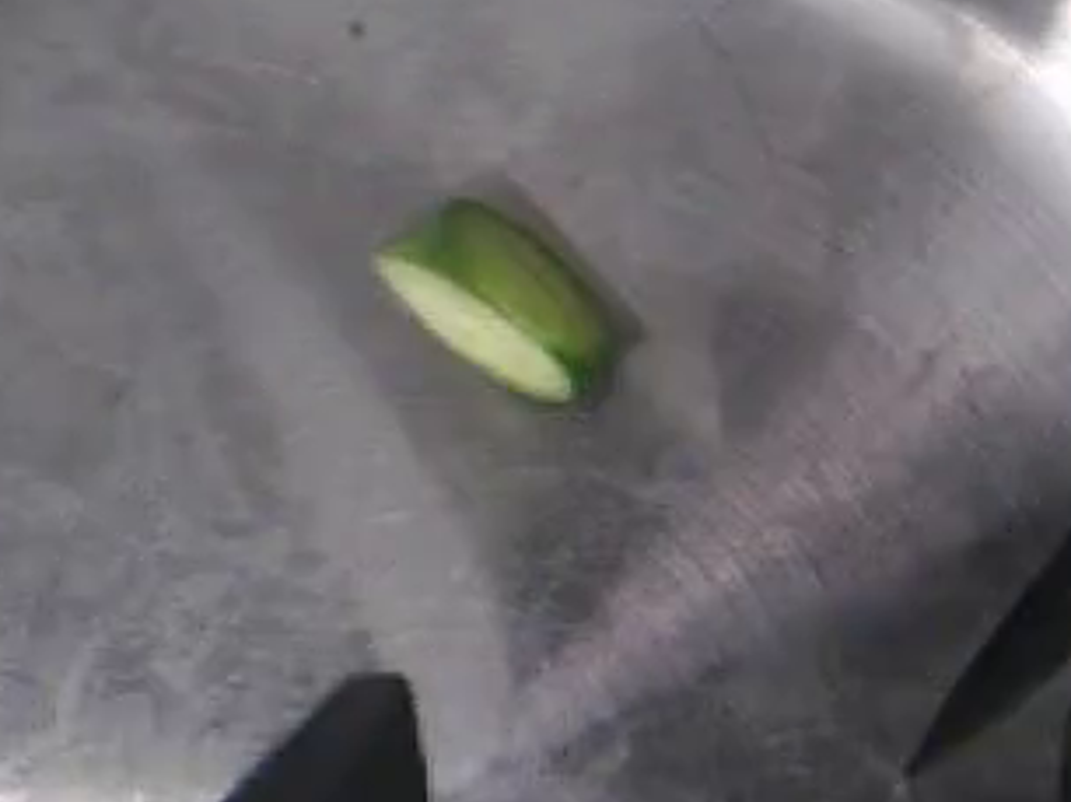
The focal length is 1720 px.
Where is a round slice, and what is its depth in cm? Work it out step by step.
Pixel: (470, 271)
Endpoints: (421, 222), (589, 390)
Apparent size = √((589 - 421)² + (390 - 222)²) = 238 px
Actual size ≈ 2.6 cm
Depth = focal length · actual size / apparent size = 1720 · 2.6 / 238 = 18.8 cm
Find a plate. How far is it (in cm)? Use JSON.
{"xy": [43, 446], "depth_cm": 19.8}
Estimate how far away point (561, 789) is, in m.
0.193
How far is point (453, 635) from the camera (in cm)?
19.6
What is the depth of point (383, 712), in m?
0.108
